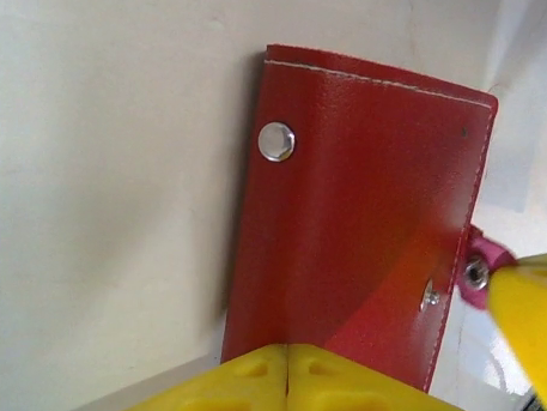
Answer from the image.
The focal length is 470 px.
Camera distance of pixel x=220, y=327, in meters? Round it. 0.10
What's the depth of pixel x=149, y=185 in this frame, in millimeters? 76
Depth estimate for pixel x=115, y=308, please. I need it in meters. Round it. 0.08
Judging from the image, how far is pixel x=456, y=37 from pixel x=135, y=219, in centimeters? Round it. 11
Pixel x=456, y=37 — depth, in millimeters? 135
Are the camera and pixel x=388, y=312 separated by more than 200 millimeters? nope
